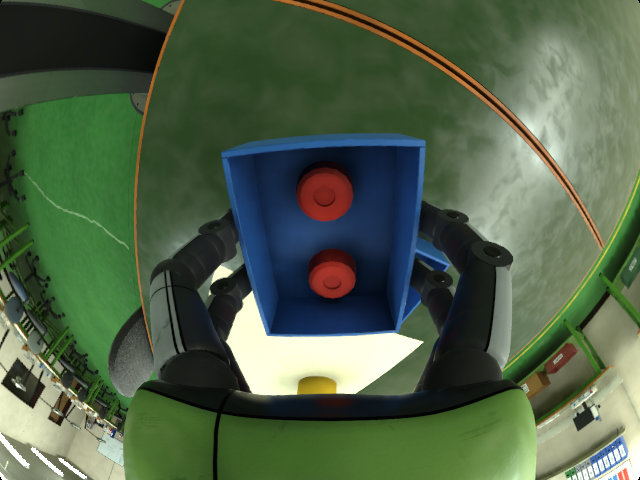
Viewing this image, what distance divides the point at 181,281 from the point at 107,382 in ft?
19.757

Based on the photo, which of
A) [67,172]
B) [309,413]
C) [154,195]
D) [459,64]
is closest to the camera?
[309,413]

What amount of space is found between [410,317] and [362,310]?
20.4 cm

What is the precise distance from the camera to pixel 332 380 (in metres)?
0.421

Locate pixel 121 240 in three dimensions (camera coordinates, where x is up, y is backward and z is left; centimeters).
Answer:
(-0.3, -117.2, 127.3)

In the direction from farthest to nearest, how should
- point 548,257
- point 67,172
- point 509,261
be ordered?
point 67,172, point 548,257, point 509,261

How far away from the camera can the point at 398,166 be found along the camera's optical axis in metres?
0.128

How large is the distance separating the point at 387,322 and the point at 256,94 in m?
0.227

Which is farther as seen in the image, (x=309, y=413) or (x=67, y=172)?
(x=67, y=172)

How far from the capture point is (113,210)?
1.070 m

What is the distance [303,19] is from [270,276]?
232 mm

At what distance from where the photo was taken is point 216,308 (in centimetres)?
10.8

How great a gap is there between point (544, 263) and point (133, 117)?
60.81 inches

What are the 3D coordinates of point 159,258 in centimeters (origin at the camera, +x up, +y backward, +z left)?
(-2.7, -29.5, 23.3)

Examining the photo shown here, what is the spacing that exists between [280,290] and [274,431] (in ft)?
0.516

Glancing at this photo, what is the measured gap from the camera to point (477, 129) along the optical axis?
0.649 feet

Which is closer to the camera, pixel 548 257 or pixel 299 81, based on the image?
pixel 299 81

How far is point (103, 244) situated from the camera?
1.197 meters

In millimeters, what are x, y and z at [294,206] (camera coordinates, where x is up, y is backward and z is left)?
(21, -147, 16)

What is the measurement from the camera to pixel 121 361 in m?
0.352

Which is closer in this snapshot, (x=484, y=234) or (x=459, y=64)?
(x=459, y=64)

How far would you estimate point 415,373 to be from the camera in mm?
414

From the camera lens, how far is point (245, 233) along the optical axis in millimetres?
119
